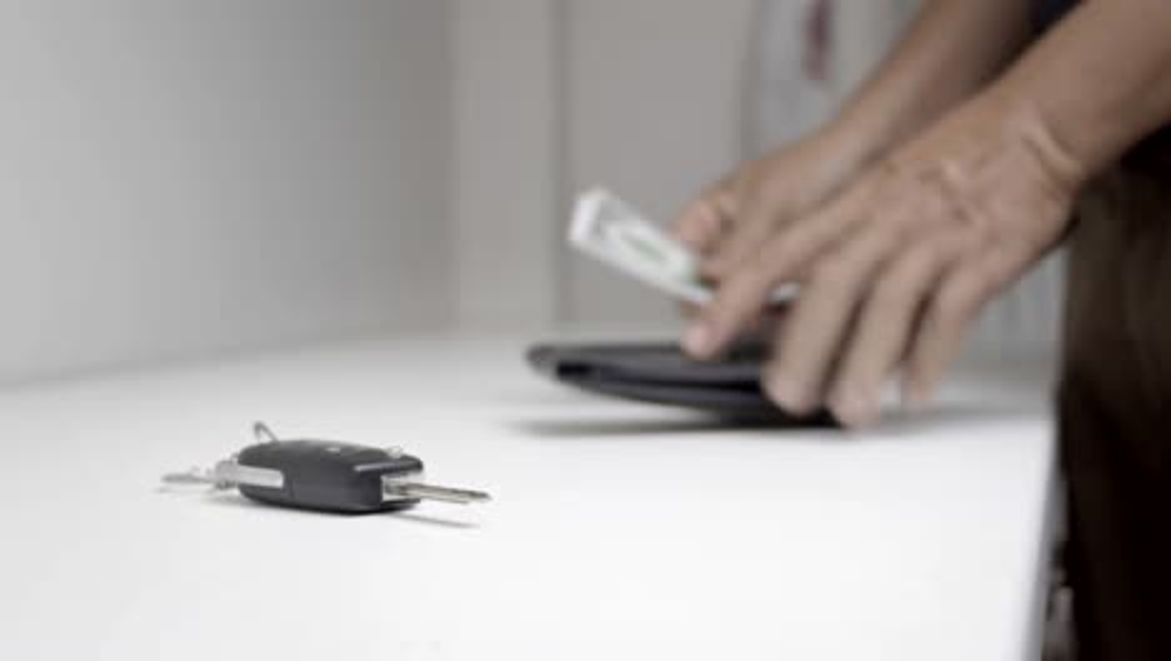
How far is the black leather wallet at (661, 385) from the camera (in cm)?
109.3
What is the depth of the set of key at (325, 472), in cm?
82.4
